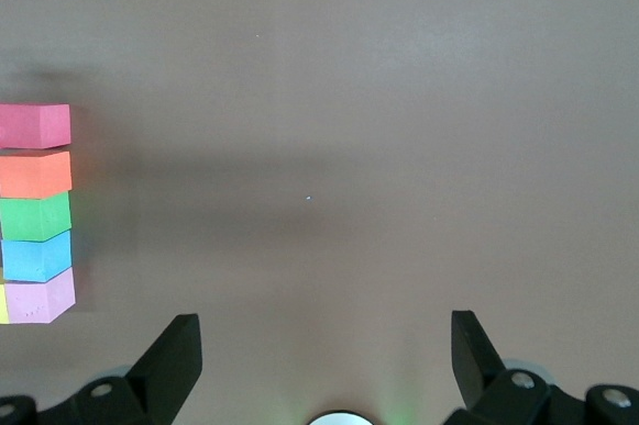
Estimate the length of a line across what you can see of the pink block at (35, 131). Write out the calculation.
Real span ≈ 6.2 cm
Edge pixels: (35, 103), (35, 148)
Apparent span = 148 - 103 = 45 px
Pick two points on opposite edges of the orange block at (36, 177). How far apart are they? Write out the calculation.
Real span ≈ 6.6 cm
Edge pixels: (36, 151), (36, 198)
Apparent span = 198 - 151 = 47 px
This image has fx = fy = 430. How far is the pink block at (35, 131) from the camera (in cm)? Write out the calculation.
Distance = focal length * real span / apparent span = 430 * 6.2 / 45 = 59.2 cm
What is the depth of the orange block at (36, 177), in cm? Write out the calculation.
Distance = focal length * real span / apparent span = 430 * 6.6 / 47 = 60.4 cm
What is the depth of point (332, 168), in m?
0.64
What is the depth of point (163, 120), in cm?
63.2
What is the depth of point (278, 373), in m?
0.70
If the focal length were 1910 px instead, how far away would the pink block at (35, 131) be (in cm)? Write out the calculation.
Distance = focal length * real span / apparent span = 1910 * 6.2 / 45 = 263.2 cm
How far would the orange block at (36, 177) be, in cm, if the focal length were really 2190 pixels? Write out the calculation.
Distance = focal length * real span / apparent span = 2190 * 6.6 / 47 = 307.5 cm
